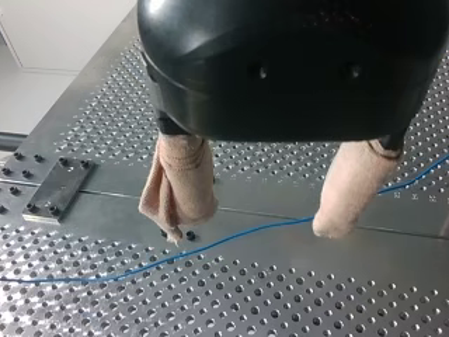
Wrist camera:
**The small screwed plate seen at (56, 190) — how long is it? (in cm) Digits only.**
9.8

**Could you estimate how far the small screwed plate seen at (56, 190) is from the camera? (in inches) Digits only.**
21.0

